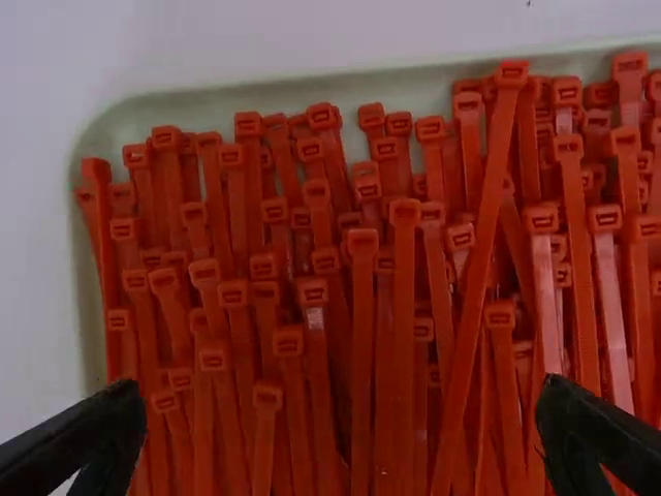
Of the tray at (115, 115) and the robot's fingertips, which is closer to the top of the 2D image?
The tray at (115, 115) is closer to the top edge than the robot's fingertips.
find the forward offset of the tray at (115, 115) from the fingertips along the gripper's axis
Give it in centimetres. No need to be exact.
Around 8 centimetres forward.
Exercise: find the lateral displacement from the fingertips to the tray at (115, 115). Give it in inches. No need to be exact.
Approximately 3 inches to the left.
